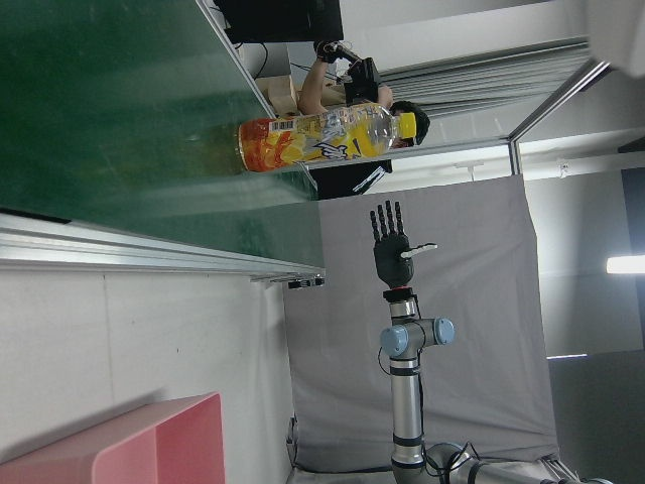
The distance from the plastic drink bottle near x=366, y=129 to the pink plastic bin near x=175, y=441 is 52 centimetres.
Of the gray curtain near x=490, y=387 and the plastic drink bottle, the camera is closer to the plastic drink bottle.
